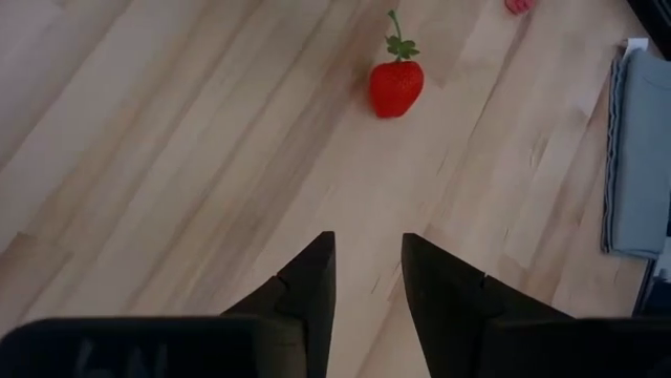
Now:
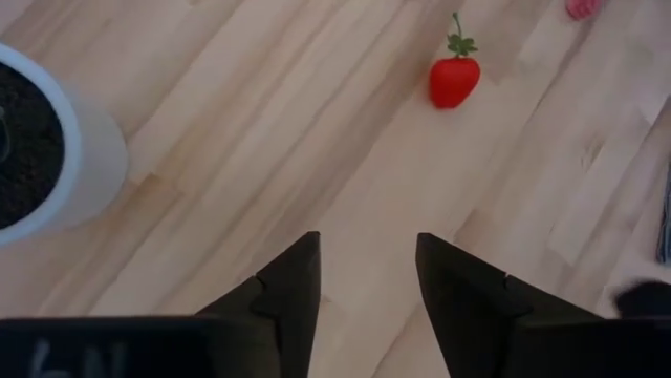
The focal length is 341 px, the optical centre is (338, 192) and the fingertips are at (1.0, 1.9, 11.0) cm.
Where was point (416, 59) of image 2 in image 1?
[353, 63]
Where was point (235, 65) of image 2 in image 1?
[132, 81]
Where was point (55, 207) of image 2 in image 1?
out of view
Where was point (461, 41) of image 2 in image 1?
[401, 43]
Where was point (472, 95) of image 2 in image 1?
[417, 101]
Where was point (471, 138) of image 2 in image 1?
[420, 147]
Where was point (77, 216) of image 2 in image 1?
out of view
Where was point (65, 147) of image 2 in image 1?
out of view
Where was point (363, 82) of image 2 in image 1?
[294, 93]
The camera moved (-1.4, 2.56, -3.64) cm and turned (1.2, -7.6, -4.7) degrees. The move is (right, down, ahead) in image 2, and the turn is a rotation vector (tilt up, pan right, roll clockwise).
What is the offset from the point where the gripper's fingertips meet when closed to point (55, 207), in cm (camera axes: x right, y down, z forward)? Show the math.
In image 1: out of view, so can't triangulate
Depth: about 15.6 cm
Right of the camera: about -13.2 cm
Down from the camera: about 0.7 cm
From the fingertips = (right, down, depth) - fingertips = (-13.2, 0.7, 15.6) - (1.0, 1.9, 11.0) = (-14.2, -1.2, 4.6) cm
Between the fingers? no
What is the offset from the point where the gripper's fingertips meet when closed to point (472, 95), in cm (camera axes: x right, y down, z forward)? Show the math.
In image 1: (417, 101)
Lens distortion: small
Corrected for the turn = (417, 101) rotated by (-1.2, 7.6, 4.7) degrees = (473, 114)
Shift in y = 114 - 95 = 19 px
Pixels from centre = 114 - 192 = -78 px
Depth = (focal length * move down - pixels from centre * move ahead) / shift = (341 * 2.56 - (-78) * (-3.64)) / 19 = (872.96 - 283.92) / 19 = 589.04 / 19 = 31.0 cm
Right of the camera = (x - centre x) * depth / focal length = (472 - 338) * 31.0 / 341 = 12.2 cm
Down from the camera = (y - centre y) * depth / focal length = (95 - 192) * 31.0 / 341 = -8.8 cm
From the fingertips = (right, down, depth) - fingertips = (12.2, -8.8, 31.0) - (1.0, 1.9, 11.0) = (11.2, -10.7, 20.0) cm
Between the fingers? no
